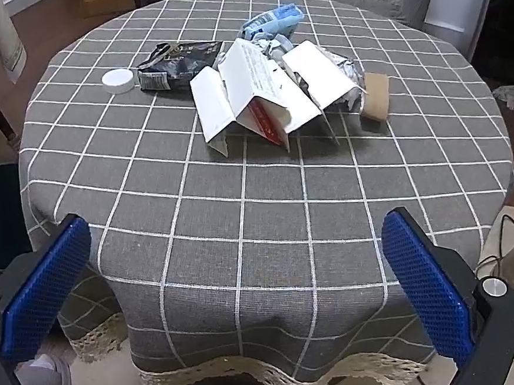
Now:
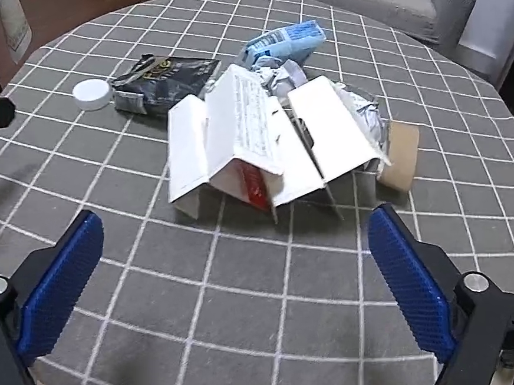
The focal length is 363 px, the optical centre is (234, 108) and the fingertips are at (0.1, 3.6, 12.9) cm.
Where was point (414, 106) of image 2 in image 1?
[383, 64]
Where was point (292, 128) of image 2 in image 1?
[290, 80]
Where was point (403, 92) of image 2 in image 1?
[373, 55]
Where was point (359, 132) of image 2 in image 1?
[343, 75]
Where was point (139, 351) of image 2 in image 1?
[203, 255]
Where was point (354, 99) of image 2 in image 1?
[334, 57]
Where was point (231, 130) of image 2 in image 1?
[247, 80]
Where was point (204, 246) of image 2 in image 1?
[237, 174]
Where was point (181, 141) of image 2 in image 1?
[205, 99]
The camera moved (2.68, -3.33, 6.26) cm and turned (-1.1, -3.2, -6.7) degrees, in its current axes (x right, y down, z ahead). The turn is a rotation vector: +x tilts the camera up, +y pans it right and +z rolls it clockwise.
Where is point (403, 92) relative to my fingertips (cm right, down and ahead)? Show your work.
Same point in image 1: (373, 55)
Lens distortion: too large to triangulate
Depth ≈ 32.0 cm
Right of the camera ≈ 16.1 cm
Down from the camera ≈ -1.6 cm
From the fingertips = (right, down, depth) − fingertips = (16.1, -1.6, 32.0) − (0.1, 3.6, 12.9) = (16.0, -5.2, 19.1) cm
Is that point where the fingertips would close? no
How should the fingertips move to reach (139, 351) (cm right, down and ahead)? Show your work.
Same point in image 1: (203, 255)
Lens distortion: too large to triangulate
Depth ≈ 13.3 cm
Right of the camera ≈ -4.3 cm
Down from the camera ≈ 11.0 cm
From the fingertips = (right, down, depth) − fingertips = (-4.3, 11.0, 13.3) − (0.1, 3.6, 12.9) = (-4.4, 7.4, 0.4) cm
Is that point where the fingertips would close? no
